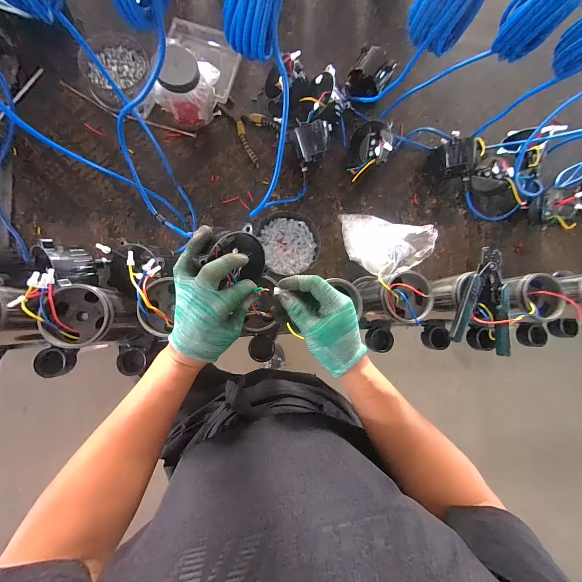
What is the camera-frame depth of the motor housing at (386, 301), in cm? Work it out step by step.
Opposite edges: (360, 295), (433, 295)
Actual size across the line of sight ≈ 14.5 cm
Size in the image = 433 − 360 = 73 px
Focal length ≈ 260 px
Distance = focal length × actual size ÷ size in the image = 260 × 14.5 ÷ 73 = 51.6 cm
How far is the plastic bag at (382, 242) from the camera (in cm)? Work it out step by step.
Opposite edges: (339, 219), (438, 234)
Actual size across the line of sight ≈ 22.5 cm
Size in the image = √((438 − 339)² + (234 − 219)²) = 100 px
Distance = focal length × actual size ÷ size in the image = 260 × 22.5 ÷ 100 = 58.5 cm
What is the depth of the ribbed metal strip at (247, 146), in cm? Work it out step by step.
Opposite edges: (237, 120), (256, 168)
Actual size across the line of sight ≈ 12.4 cm
Size in the image = √((256 − 237)² + (168 − 120)²) = 52 px
Distance = focal length × actual size ÷ size in the image = 260 × 12.4 ÷ 52 = 62.0 cm
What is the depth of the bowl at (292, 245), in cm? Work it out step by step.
Opposite edges: (280, 211), (299, 273)
Actual size across the line of sight ≈ 14.9 cm
Size in the image = √((299 − 280)² + (273 − 211)²) = 65 px
Distance = focal length × actual size ÷ size in the image = 260 × 14.9 ÷ 65 = 59.6 cm
